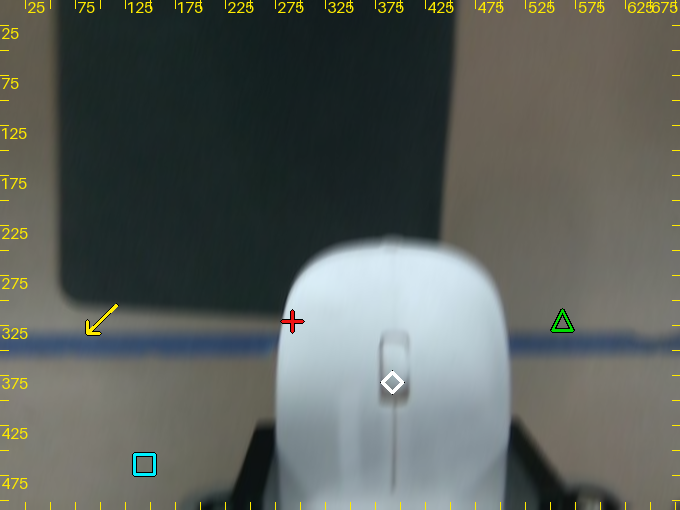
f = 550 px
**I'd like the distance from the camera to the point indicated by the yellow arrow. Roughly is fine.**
24 centimetres

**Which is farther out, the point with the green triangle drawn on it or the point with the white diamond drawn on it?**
the point with the green triangle drawn on it

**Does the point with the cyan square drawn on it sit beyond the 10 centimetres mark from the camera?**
yes

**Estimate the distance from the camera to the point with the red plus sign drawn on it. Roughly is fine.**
14 centimetres

